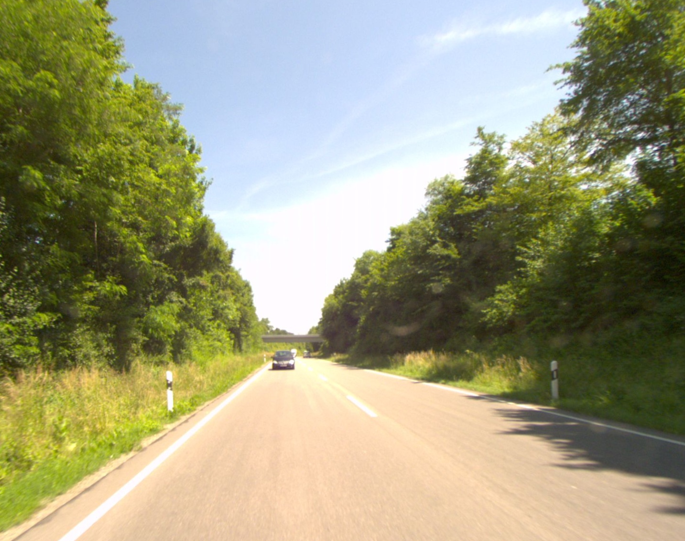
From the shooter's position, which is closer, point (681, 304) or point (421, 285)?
point (681, 304)

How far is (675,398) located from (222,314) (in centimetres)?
3597

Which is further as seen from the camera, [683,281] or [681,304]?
[683,281]

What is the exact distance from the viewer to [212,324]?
3840cm

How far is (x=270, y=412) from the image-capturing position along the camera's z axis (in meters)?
10.9

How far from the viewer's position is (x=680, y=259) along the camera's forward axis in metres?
14.9

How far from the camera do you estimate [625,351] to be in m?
15.3

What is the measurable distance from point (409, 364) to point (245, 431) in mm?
19623

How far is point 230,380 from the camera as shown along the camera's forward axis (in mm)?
21778

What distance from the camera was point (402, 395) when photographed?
1395 centimetres

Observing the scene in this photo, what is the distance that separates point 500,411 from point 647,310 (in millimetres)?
9089

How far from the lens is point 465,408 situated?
10914 mm

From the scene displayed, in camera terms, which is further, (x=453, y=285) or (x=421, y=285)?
(x=421, y=285)

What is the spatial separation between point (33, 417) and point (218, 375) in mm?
16167

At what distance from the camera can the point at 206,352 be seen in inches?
1298

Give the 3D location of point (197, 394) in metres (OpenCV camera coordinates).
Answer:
(-5.37, 4.51, 14.91)

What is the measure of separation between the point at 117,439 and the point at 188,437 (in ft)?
4.56

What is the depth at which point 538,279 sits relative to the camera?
23.7 meters

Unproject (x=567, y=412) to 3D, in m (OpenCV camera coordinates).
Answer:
(5.10, 3.30, 10.29)

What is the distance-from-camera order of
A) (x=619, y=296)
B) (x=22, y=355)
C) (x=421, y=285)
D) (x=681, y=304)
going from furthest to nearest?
(x=421, y=285)
(x=619, y=296)
(x=681, y=304)
(x=22, y=355)

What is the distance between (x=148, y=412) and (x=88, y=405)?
1.45 m

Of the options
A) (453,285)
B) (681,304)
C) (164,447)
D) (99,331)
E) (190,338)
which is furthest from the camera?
(453,285)

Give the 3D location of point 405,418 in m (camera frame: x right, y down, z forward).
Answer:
(1.38, 3.35, 9.62)
